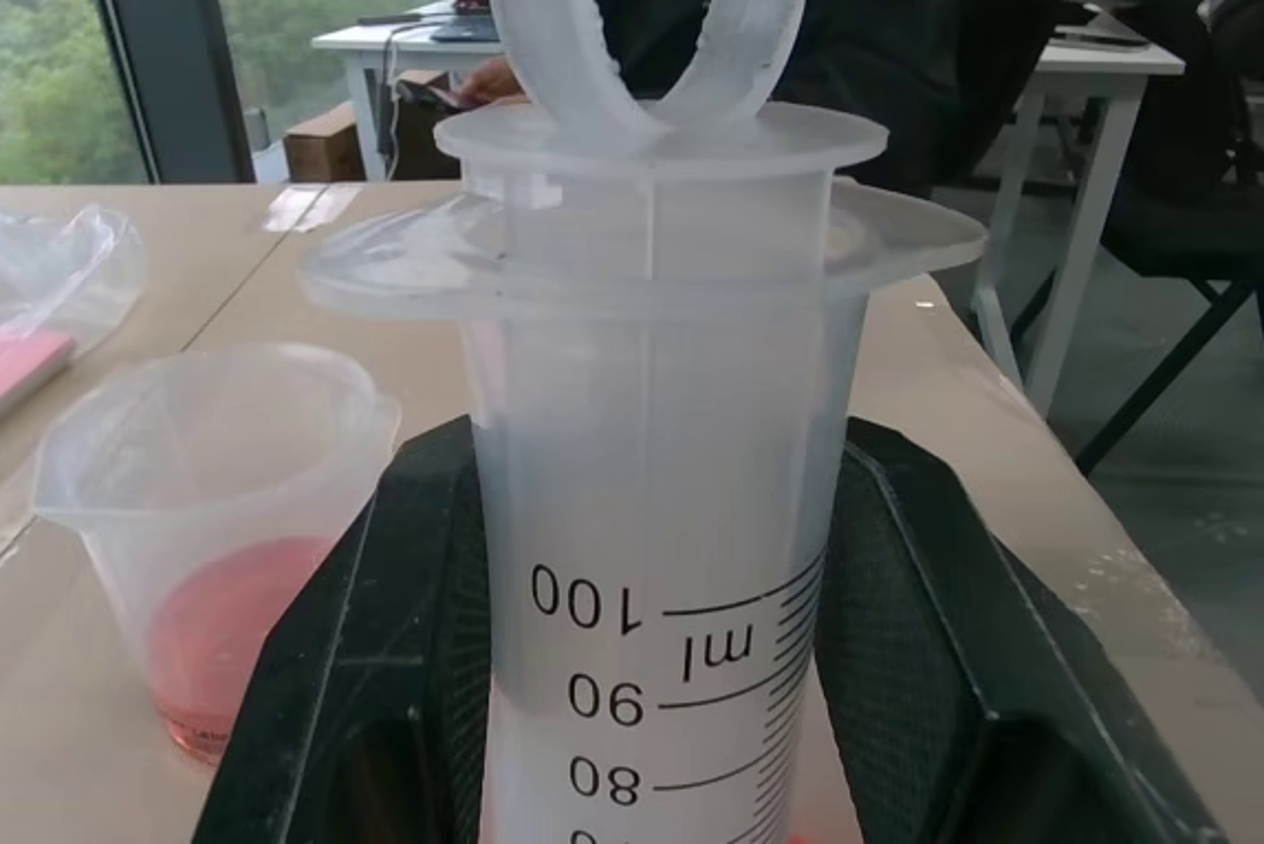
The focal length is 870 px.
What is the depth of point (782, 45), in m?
0.071
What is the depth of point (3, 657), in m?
0.250
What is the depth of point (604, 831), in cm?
8.7
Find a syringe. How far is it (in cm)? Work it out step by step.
Pixel: (652, 518)
Opposite edges: (303, 273), (842, 447)
Size in pixels = sqrt((842 - 303)^2 + (447 - 273)^2) = 566 px
Real size ≈ 4.9 cm
Distance from the camera = focal length * real size / size in pixels = 870 * 4.9 / 566 = 7.5 cm
